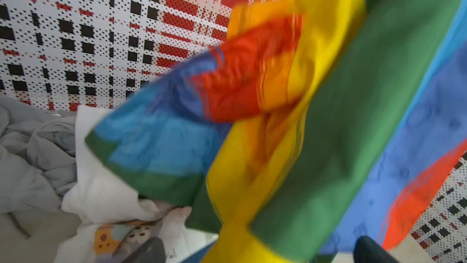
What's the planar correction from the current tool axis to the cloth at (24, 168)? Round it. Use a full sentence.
Aligning the claw with the cloth at (24, 168) in the tool frame takes 30 centimetres left and 6 centimetres down.
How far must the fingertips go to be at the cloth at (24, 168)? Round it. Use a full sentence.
The cloth at (24, 168) lies roughly 35 centimetres from the fingertips.
